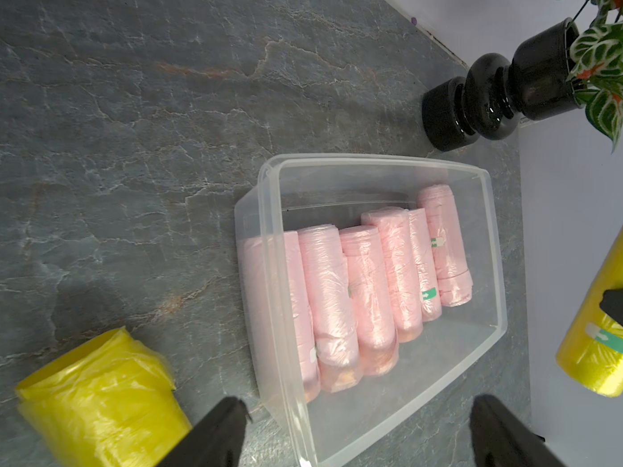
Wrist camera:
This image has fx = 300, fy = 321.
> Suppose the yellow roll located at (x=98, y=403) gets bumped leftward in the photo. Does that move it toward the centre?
No.
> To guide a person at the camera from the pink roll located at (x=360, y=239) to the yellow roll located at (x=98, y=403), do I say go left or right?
Left.
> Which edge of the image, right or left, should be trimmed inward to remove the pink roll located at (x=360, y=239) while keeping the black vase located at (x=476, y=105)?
Left.
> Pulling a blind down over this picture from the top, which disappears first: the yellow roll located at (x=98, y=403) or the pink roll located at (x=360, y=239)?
The pink roll.
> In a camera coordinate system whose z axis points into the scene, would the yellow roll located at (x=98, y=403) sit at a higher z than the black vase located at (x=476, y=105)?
No.
